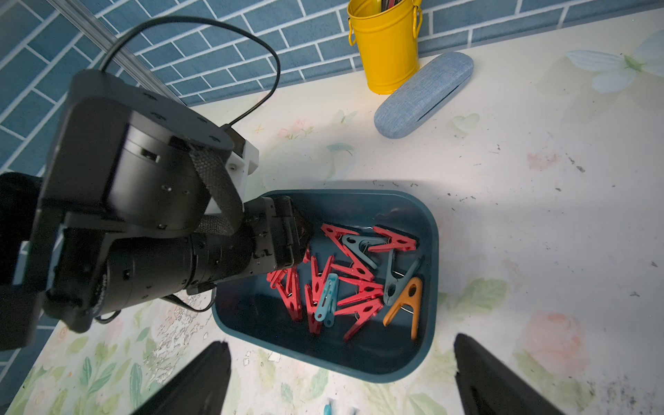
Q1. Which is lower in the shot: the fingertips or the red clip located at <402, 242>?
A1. the fingertips

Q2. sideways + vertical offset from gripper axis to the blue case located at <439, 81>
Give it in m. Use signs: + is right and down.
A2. 0.145, -0.098

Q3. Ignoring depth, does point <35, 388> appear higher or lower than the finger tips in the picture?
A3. lower

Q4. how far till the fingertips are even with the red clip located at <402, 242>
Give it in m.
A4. 0.177

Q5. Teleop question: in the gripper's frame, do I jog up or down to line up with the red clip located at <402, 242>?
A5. down

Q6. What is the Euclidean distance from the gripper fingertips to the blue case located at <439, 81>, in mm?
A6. 360

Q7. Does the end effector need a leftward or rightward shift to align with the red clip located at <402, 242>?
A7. right

